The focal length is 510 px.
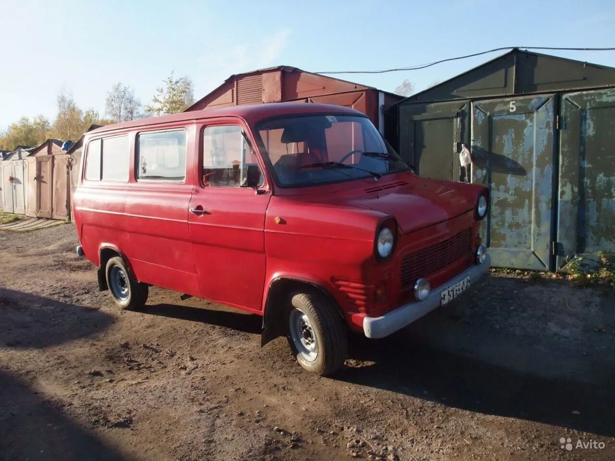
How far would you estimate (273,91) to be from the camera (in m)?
8.84

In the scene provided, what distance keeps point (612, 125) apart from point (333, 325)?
4.28 metres

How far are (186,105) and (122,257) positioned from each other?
30742mm

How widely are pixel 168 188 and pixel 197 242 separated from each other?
70 cm

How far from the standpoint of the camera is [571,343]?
14.8 feet

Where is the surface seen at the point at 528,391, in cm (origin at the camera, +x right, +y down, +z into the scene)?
(158, 115, 368)

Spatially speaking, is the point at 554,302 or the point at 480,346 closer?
the point at 480,346

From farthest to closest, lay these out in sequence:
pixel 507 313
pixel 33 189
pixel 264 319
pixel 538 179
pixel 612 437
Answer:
pixel 33 189
pixel 538 179
pixel 507 313
pixel 264 319
pixel 612 437

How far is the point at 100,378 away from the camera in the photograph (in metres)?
4.30

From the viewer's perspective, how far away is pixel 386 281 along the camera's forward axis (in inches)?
140

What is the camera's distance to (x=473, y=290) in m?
5.77

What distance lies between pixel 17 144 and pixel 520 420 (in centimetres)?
5300

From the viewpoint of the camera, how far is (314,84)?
8.36m

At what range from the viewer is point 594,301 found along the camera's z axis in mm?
5312

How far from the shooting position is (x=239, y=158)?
428cm

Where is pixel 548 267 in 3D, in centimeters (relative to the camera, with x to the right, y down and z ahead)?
(293, 45, 625)

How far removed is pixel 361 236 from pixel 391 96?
16.3 ft

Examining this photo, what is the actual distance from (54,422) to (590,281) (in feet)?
17.7

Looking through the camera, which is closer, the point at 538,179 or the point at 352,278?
the point at 352,278

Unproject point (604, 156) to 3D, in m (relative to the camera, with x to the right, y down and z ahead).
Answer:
(3.41, -0.85, 5.89)

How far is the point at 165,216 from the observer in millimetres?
4812

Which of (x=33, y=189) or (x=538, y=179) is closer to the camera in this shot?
(x=538, y=179)

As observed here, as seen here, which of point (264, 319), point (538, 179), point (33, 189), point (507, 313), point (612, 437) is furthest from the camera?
point (33, 189)
